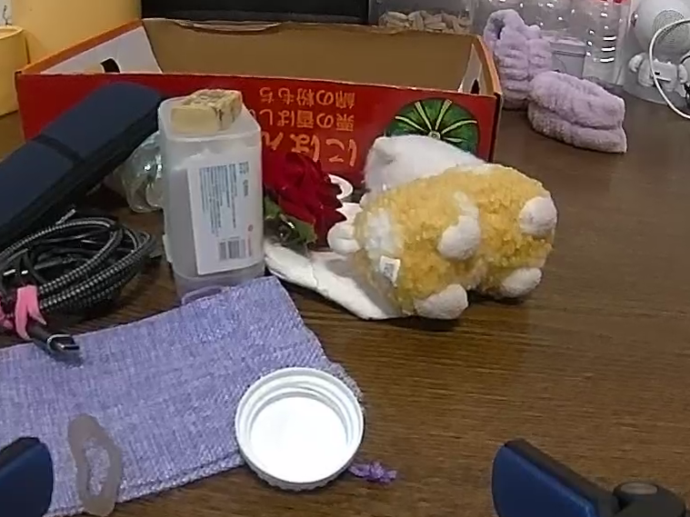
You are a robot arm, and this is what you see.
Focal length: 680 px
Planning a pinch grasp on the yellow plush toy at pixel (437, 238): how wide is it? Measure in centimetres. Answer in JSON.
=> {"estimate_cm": 5.9}
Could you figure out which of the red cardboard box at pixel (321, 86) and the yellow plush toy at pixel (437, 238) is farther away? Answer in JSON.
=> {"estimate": "red cardboard box"}
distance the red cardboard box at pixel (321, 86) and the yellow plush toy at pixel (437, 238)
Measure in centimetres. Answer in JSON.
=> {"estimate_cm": 16.6}
